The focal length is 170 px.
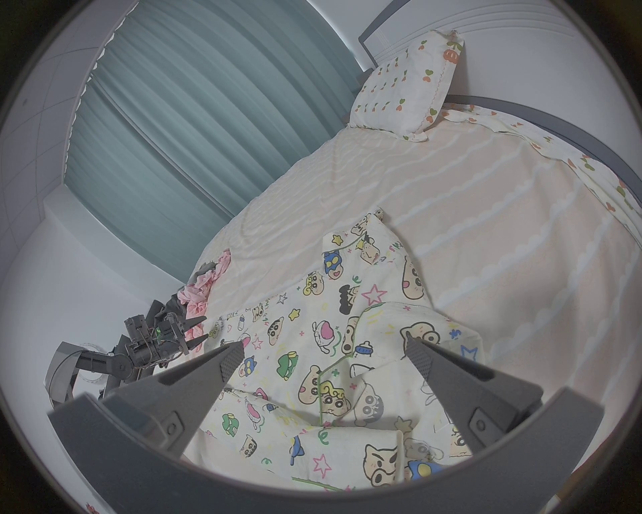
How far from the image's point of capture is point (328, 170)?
0.614 metres

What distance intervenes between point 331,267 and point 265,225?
1.585ft

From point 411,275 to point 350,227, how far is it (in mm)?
181

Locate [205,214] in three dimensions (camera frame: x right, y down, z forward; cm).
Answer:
(-118.1, -44.1, 154.2)

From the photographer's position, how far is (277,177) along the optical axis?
1.406m

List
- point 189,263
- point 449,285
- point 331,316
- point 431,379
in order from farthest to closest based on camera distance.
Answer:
point 189,263, point 331,316, point 449,285, point 431,379

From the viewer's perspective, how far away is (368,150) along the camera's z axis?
514mm

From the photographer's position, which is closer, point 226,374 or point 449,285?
point 226,374

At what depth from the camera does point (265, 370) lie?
10.22 inches

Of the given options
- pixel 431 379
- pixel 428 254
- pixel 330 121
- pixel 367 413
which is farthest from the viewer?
pixel 330 121

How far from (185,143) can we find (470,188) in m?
1.844

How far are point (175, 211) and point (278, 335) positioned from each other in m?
1.984

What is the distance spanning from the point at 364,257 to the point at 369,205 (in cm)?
15.0

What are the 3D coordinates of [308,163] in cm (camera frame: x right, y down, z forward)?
(-6.6, -52.5, 89.2)

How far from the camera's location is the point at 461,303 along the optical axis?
0.505 feet

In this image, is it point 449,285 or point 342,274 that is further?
point 342,274

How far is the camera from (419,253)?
0.726 ft

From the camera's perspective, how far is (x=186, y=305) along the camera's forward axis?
0.723 metres

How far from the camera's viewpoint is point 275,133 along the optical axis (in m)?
1.153

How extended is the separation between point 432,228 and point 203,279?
32.82 inches

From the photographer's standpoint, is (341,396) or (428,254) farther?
(428,254)

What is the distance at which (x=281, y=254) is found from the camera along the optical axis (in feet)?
1.476

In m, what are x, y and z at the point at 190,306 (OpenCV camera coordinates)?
(-0.543, 0.201, 0.601)
